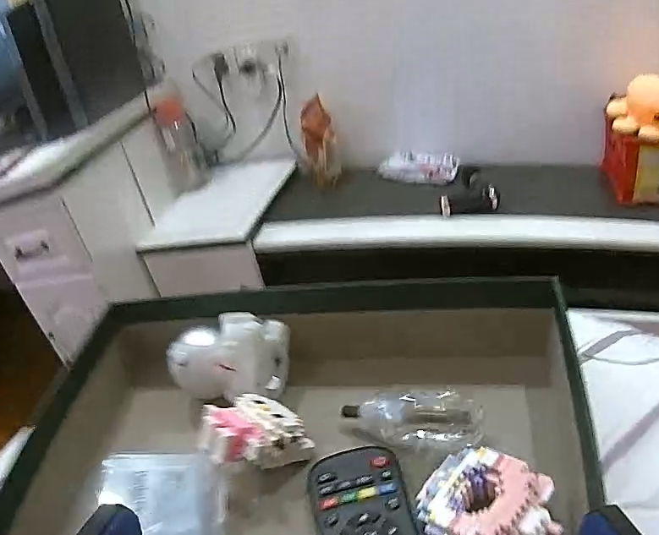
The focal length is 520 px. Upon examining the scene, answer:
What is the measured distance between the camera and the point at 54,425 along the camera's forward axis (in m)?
0.26

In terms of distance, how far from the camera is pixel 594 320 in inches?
12.17

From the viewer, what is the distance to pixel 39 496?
0.23 meters

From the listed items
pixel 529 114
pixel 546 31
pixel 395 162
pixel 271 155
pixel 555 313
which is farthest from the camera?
pixel 271 155

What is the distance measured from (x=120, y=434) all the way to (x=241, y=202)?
984 millimetres

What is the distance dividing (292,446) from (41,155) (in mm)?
1079

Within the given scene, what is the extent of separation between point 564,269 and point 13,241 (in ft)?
3.92

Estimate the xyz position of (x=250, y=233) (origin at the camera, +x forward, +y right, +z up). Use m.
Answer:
(1.140, -0.172, 0.076)

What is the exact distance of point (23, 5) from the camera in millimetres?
922

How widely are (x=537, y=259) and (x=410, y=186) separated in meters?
0.37

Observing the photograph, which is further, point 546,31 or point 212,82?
point 212,82

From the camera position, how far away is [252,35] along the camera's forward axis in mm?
1232

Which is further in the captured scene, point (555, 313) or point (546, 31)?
point (546, 31)

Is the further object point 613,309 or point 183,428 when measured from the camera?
point 613,309

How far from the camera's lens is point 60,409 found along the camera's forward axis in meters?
0.27

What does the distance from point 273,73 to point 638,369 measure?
119.7cm

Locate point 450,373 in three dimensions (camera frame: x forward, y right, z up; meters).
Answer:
(0.289, 0.069, -0.060)

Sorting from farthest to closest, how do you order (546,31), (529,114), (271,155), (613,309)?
(271,155) > (529,114) > (546,31) > (613,309)

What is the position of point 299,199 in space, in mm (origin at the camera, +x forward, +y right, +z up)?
(1272, -74, 169)

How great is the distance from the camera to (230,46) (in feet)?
4.13

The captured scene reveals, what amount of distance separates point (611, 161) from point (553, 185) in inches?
6.55

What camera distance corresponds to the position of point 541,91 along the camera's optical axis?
1.14 metres

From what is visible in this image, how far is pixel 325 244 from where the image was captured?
1.08m
